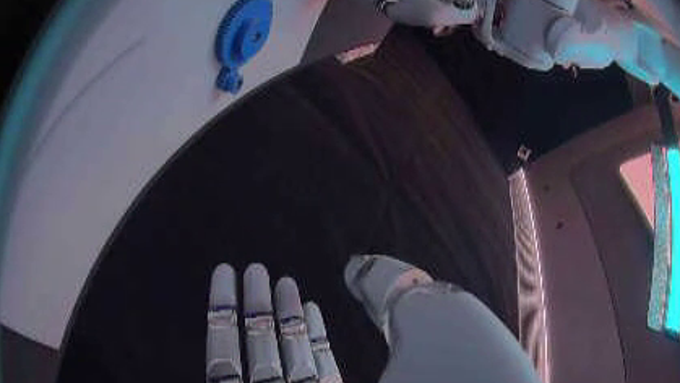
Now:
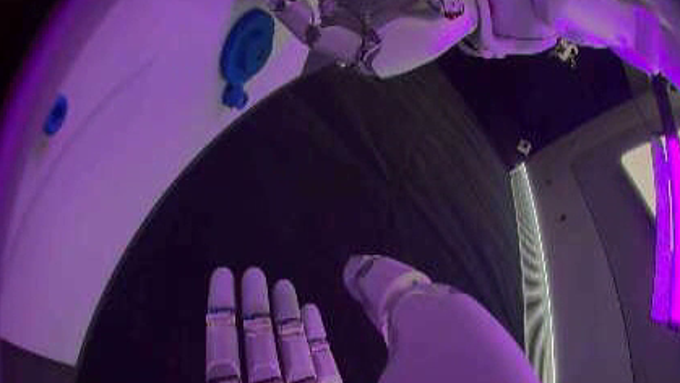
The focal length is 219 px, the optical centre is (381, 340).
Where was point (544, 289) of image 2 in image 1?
[539, 295]
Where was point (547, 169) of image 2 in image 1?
[546, 176]
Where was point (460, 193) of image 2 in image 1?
[458, 196]
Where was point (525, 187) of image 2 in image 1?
[523, 193]
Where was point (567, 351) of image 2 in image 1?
[561, 357]
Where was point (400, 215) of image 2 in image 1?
[397, 214]
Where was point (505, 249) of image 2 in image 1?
[502, 253]
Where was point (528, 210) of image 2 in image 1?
[525, 215]
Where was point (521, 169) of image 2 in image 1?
[520, 175]
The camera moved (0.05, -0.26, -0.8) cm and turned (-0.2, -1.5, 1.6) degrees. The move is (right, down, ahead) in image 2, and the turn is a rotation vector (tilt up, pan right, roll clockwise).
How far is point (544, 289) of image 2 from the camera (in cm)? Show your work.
In image 1: (539, 295)
Lens distortion: too large to triangulate
Depth ≈ 160.8 cm
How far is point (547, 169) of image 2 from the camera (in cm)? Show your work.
In image 1: (546, 176)
Lens distortion: too large to triangulate
Depth ≈ 172.0 cm
